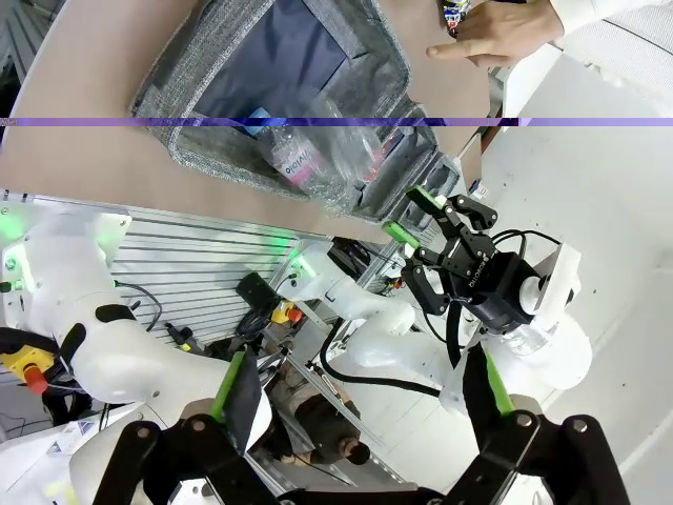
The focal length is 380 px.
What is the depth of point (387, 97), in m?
0.48
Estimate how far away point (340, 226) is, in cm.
88.3
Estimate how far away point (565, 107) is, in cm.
296.7
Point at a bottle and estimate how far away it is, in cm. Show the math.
Pixel: (288, 152)
Opposite edges: (287, 179), (317, 149)
Size in the image = √((317 - 287)² + (179 - 149)²) = 42 px
Actual size ≈ 5.0 cm
Depth = focal length · actual size / size in the image = 380 · 5.0 / 42 = 45.2 cm
